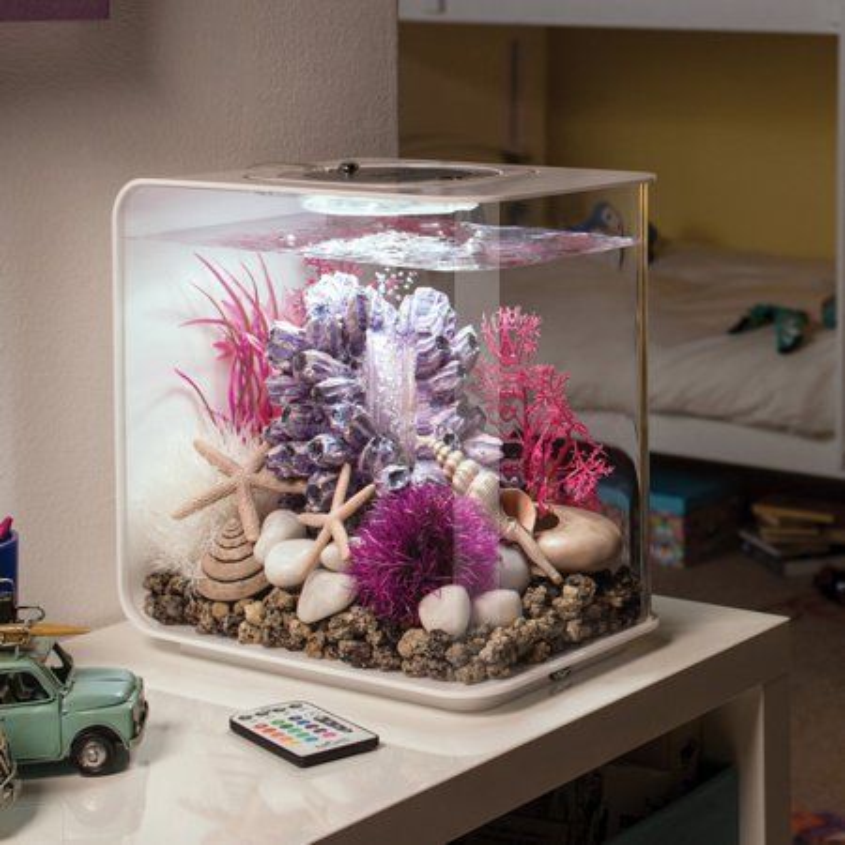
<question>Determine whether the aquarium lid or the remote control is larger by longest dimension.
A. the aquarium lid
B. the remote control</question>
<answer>A</answer>
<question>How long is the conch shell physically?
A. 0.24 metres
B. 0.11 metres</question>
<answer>B</answer>
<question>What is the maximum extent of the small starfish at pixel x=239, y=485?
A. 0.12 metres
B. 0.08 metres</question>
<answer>B</answer>
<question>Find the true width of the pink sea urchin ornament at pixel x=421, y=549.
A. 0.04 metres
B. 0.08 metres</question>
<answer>B</answer>
